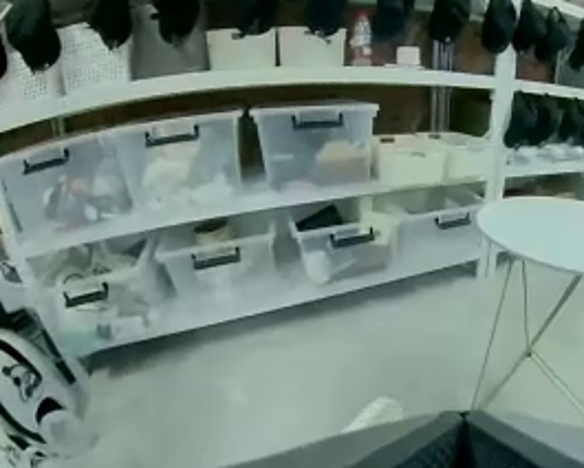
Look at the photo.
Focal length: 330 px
**what depth is the spot at <241, 369> at
Measure in cm. Tell me briefly.**
The spot at <241, 369> sits about 133 cm away.

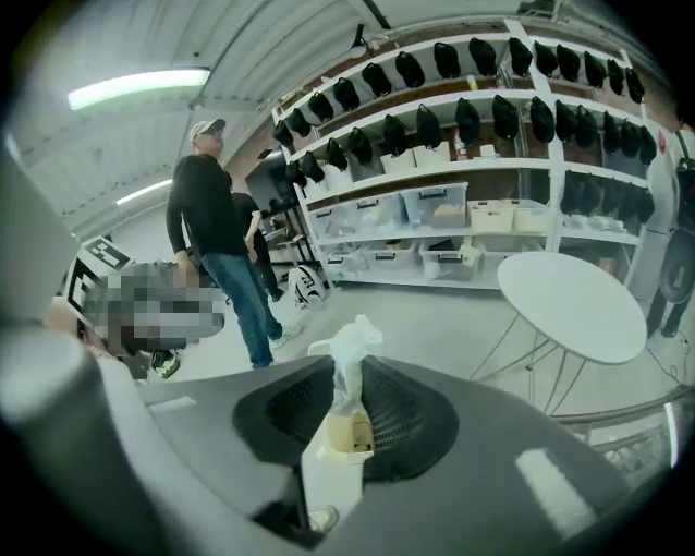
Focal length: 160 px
**what depth is the spot at <348, 281> at
Measure in cm. Tell me briefly.**
The spot at <348, 281> sits about 197 cm away.

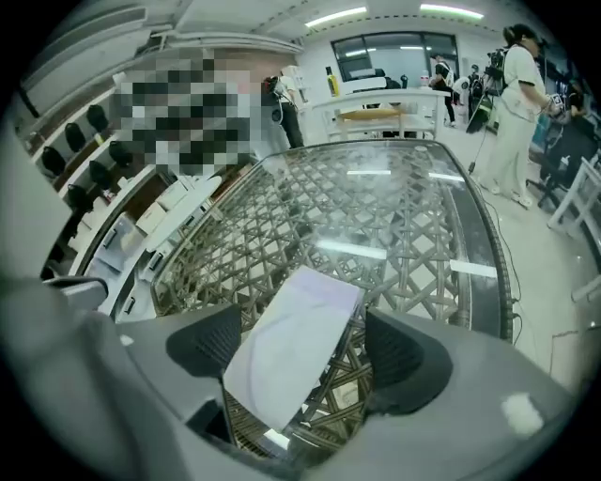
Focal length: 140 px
**what depth is the spot at <285, 135> at
Measure in cm. Tell me briefly.**
The spot at <285, 135> sits about 218 cm away.

